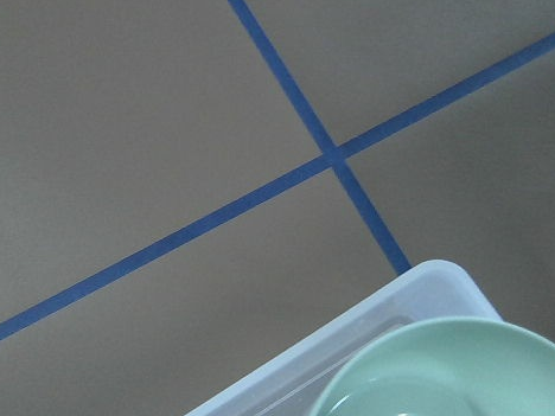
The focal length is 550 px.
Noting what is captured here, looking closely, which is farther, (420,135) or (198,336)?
(420,135)

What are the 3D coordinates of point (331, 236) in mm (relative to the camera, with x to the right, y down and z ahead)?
(33, 18, 344)

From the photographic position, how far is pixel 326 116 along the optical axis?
0.368m

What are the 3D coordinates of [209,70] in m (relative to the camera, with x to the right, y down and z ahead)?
(-0.047, -0.095, 0.383)

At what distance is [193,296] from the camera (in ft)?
1.108

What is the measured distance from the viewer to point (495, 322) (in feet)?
0.680

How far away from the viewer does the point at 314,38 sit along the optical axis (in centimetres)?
38.5

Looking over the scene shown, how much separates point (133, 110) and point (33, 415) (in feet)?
0.676

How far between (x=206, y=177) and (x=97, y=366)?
0.450 feet

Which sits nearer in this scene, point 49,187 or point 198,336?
point 198,336

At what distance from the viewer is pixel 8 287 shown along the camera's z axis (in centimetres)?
34.6

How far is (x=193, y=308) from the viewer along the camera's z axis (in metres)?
0.336

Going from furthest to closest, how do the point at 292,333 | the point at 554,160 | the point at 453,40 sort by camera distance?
the point at 453,40 → the point at 554,160 → the point at 292,333

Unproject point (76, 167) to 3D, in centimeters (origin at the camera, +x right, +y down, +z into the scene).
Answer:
(-13.6, -2.7, 36.8)

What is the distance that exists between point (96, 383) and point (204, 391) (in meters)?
0.067

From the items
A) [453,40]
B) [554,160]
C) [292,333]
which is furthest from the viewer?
[453,40]

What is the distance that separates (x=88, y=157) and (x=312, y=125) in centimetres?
15.2

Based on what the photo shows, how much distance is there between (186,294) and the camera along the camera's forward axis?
0.338 meters

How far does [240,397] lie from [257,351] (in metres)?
0.091

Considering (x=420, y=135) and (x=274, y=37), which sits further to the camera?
(x=274, y=37)

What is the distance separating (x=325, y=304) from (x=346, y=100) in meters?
0.136

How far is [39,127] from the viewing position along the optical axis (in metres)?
0.378

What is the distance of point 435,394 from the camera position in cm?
22.9
